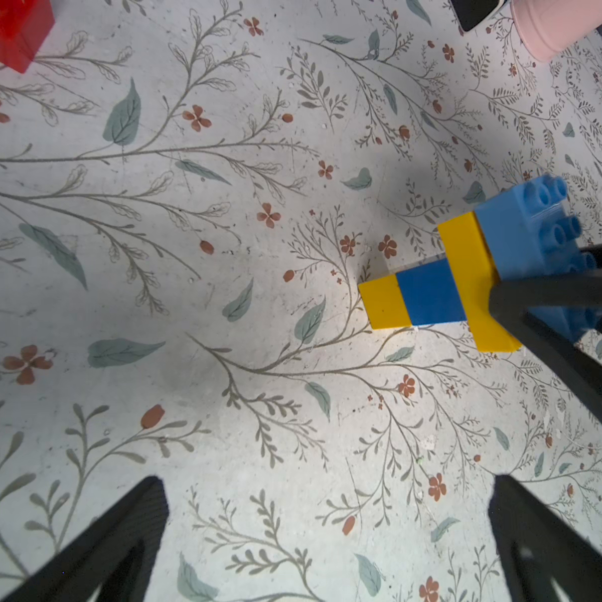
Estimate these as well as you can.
Prompt: Can you tell how far the blue toy block at <528, 229> is from the camera?
A) 118 mm
B) 65 mm
Response: A

Prompt: Which side of the fingers is the blue toy block at <528, 229> on, and how far over?
A) right by 71 mm
B) left by 71 mm
Response: A

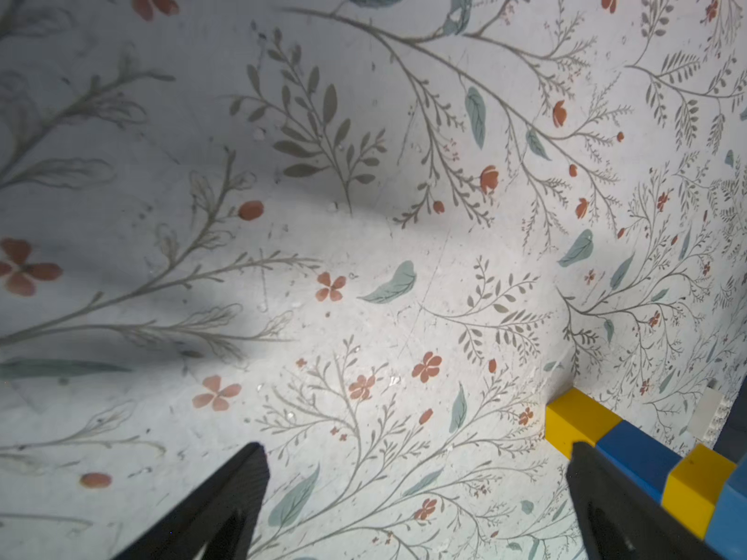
Prompt: Can you tell how far the blue block at <644, 459> is from the camera?
A) 191 mm
B) 116 mm
Response: A

Prompt: Which side of the fingers is the blue block at <644, 459> on, and how far over?
A) left by 140 mm
B) right by 140 mm
Response: B

